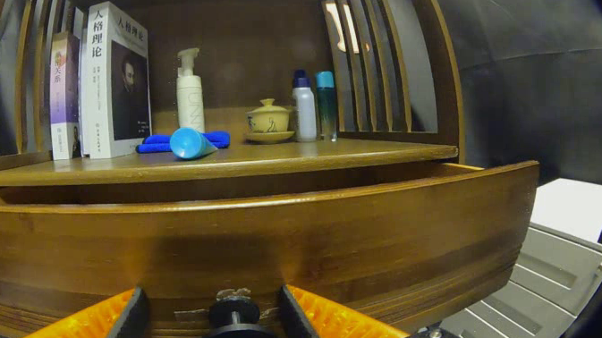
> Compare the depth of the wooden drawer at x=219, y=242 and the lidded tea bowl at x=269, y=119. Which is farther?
the lidded tea bowl
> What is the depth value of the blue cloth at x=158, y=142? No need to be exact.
40 cm
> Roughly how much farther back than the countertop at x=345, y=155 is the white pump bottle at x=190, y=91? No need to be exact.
17 cm
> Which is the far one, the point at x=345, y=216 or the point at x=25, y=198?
the point at x=25, y=198
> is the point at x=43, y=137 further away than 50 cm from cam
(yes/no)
no
